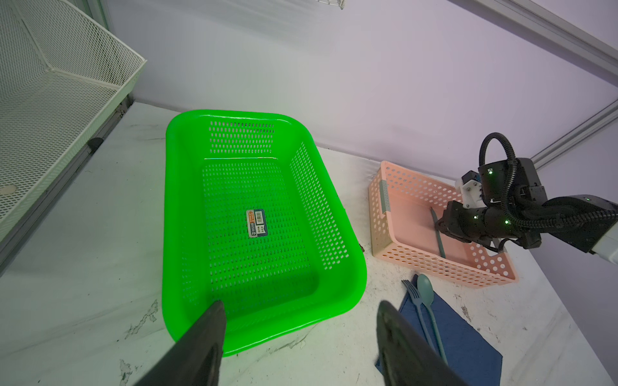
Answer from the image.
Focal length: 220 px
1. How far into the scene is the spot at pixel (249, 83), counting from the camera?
505 millimetres.
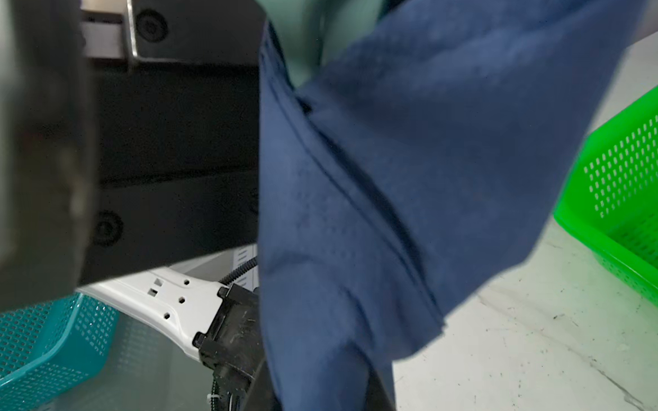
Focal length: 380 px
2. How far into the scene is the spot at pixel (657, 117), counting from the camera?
384 millimetres.
